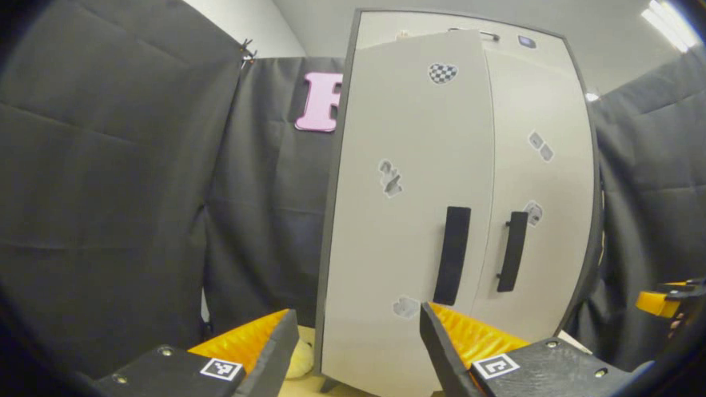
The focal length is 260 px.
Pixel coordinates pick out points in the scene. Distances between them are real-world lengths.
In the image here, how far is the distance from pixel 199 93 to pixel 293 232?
0.802m

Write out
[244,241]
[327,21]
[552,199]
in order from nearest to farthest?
[552,199] → [244,241] → [327,21]

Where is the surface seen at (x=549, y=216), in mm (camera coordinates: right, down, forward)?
(309, 38, 316)

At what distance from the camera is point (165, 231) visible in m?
0.745

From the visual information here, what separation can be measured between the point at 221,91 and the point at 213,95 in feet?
0.180

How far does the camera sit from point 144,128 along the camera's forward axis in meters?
0.651

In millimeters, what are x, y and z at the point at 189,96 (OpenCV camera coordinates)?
(-690, -472, 833)

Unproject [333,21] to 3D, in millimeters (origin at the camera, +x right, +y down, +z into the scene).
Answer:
(-197, -1891, 1862)

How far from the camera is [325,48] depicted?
2302 mm

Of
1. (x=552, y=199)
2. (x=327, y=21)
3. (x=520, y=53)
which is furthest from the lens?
(x=327, y=21)

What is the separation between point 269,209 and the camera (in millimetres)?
1001

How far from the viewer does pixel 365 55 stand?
42.8cm

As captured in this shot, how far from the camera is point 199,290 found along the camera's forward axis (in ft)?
2.829

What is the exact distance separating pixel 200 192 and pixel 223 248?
0.282 metres

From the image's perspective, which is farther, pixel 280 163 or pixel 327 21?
pixel 327 21

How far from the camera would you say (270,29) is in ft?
5.311

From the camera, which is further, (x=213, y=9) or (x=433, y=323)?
(x=213, y=9)

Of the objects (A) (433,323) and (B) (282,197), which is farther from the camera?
(B) (282,197)

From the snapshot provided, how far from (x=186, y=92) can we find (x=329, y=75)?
2.195 ft

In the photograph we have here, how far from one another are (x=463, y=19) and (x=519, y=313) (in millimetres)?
701

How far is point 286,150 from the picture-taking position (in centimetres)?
104.2

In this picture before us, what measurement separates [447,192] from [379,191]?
0.343ft

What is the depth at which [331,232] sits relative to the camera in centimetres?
42.8
